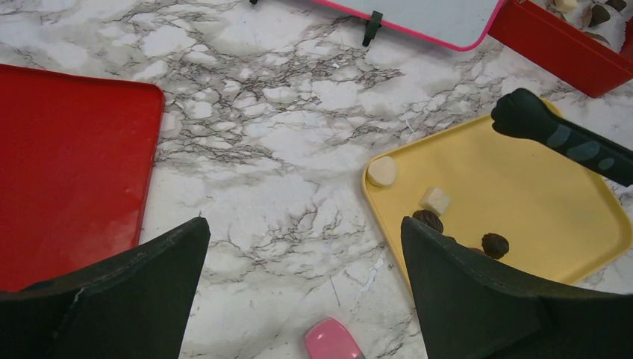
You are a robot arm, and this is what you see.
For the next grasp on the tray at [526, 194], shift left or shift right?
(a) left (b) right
b
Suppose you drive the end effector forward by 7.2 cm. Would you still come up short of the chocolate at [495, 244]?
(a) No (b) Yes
b
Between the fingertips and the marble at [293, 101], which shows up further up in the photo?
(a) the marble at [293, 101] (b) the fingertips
a
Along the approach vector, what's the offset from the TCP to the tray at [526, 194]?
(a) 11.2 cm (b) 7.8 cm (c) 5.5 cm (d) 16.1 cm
d
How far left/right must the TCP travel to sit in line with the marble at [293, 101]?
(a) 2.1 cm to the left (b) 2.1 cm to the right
a
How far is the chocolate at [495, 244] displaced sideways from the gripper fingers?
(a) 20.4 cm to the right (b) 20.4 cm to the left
a
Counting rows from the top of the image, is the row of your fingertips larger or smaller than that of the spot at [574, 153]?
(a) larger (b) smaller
a
